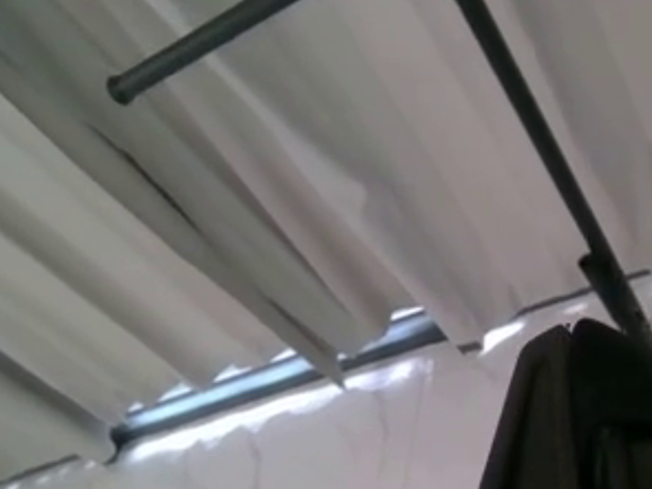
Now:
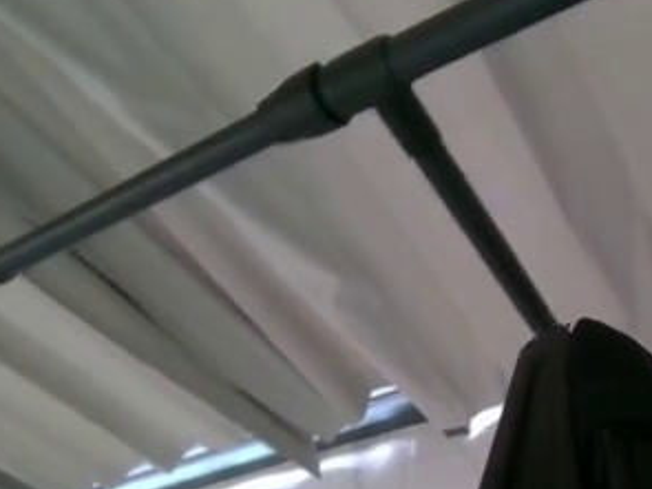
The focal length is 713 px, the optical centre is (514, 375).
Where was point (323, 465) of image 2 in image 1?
[348, 383]
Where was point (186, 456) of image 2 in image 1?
[219, 378]
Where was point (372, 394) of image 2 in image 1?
[394, 316]
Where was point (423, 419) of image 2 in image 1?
[441, 337]
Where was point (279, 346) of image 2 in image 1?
[310, 262]
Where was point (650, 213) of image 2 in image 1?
[650, 135]
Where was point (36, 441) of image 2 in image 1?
[82, 360]
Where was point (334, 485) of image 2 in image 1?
[358, 406]
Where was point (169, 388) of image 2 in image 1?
[206, 307]
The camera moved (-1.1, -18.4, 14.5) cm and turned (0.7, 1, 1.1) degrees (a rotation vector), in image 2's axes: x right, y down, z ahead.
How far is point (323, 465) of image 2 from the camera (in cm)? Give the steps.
Match in image 1: (348, 383)
Lens distortion: small
Corrected for the turn = (348, 383) rotated by (-0.7, -1, -1.1) degrees = (335, 395)
Shift in y = 395 - 465 = -70 px
Pixels from centre = 395 - 375 = 20 px
Depth = (focal length * move down - pixels from centre * move ahead) / shift = (713 * (-18.4) - 20 * 14.5) / (-70) = (-13119.2 - 290) / (-70) = -13409.2 / (-70) = 191.6 cm
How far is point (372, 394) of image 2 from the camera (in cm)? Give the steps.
Match in image 1: (394, 316)
Lens distortion: small
Corrected for the turn = (394, 316) rotated by (-0.7, -1, -1.1) degrees = (380, 327)
Shift in y = 327 - 394 = -67 px
Pixels from centre = 327 - 375 = -48 px
Depth = (focal length * move down - pixels from centre * move ahead) / shift = (713 * (-18.4) - (-48) * 14.5) / (-67) = (-13119.2 - (-696)) / (-67) = -12423.2 / (-67) = 185.4 cm
